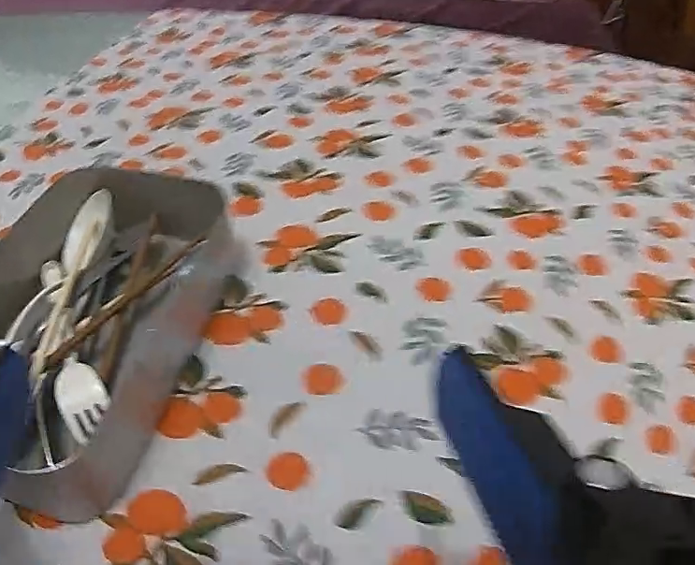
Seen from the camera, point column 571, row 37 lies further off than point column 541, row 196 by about 567 millimetres.
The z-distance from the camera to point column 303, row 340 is 322 millimetres.
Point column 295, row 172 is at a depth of 440 millimetres.
